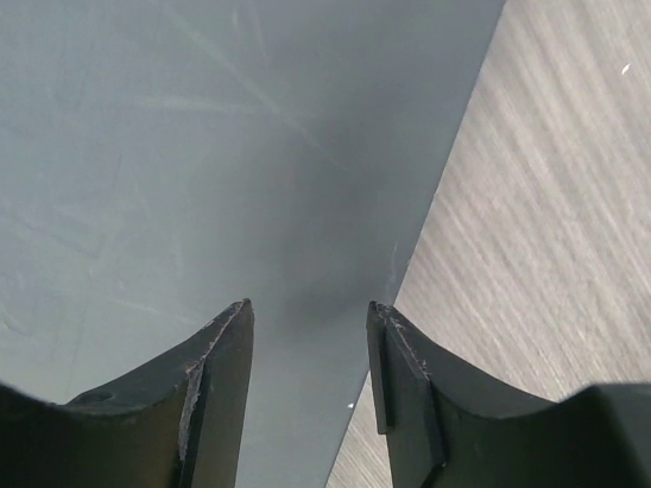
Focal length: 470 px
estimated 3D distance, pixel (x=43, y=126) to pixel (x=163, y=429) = 150 mm.
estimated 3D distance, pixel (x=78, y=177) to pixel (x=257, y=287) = 81 mm.
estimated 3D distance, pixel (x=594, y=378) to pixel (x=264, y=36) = 242 mm.
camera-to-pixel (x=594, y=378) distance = 254 mm.
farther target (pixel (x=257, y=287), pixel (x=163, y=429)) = Pixel (x=257, y=287).
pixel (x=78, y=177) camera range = 176 mm.
